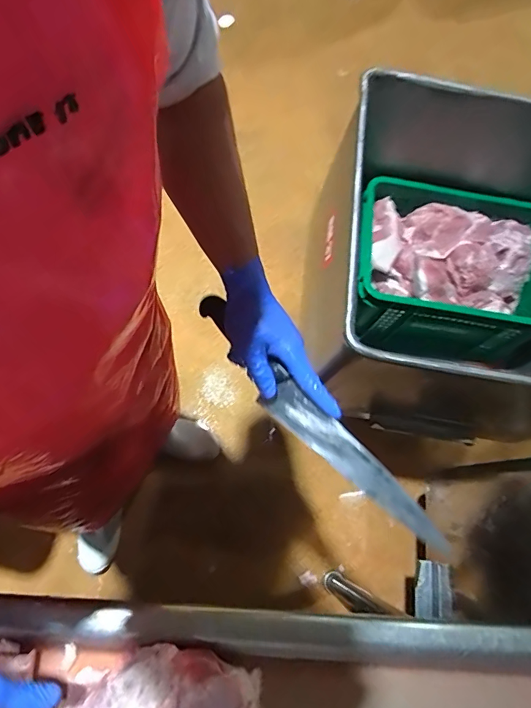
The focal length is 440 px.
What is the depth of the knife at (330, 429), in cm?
46.9
